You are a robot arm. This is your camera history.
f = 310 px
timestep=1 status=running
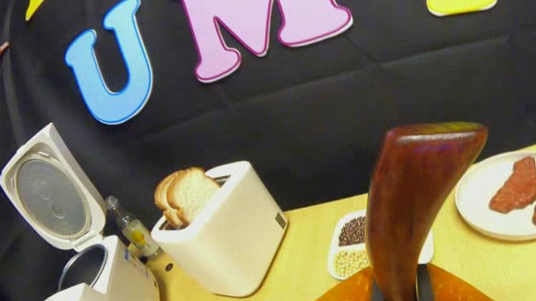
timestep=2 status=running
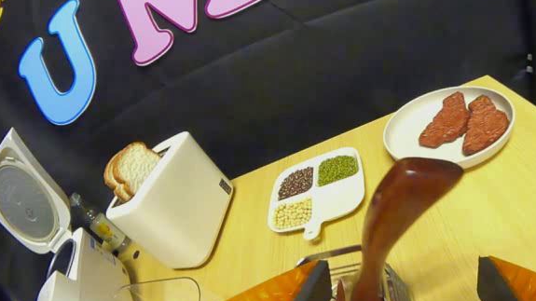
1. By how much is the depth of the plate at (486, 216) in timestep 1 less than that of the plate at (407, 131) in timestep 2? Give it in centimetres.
10.6
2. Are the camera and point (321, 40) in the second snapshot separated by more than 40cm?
Yes
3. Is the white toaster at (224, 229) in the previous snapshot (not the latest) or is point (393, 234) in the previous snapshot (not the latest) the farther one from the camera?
white toaster at (224, 229) in the previous snapshot (not the latest)
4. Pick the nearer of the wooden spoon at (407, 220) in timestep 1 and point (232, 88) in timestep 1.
wooden spoon at (407, 220) in timestep 1
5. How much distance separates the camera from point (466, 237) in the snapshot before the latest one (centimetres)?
32.4
